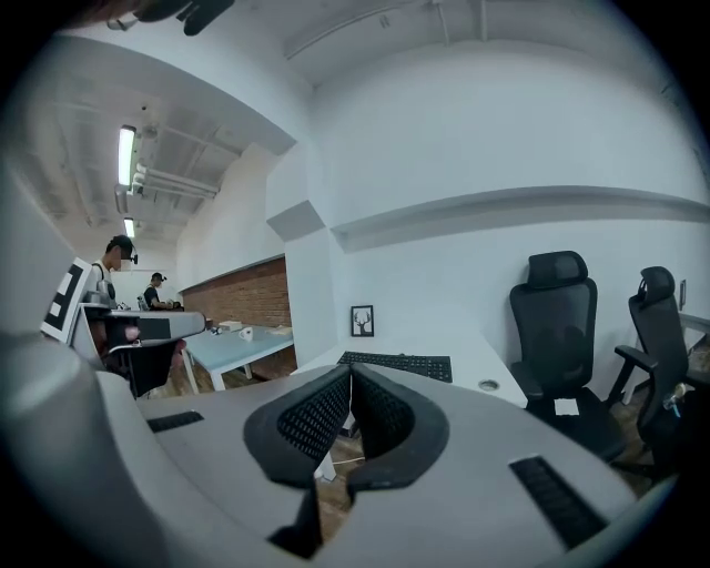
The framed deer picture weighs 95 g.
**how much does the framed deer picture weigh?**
The framed deer picture weighs 95 g.

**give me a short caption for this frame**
Gripper facing a white desk in an office

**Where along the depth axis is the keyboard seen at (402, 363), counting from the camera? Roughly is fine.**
0.57 m.

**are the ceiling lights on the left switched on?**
Yes, they're on

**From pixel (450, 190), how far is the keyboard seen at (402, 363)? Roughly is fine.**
0.82 m.

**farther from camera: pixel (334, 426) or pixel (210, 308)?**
Pixel (210, 308).

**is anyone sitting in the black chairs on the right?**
No, they're empty

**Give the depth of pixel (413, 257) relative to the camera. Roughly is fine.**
0.95 m.

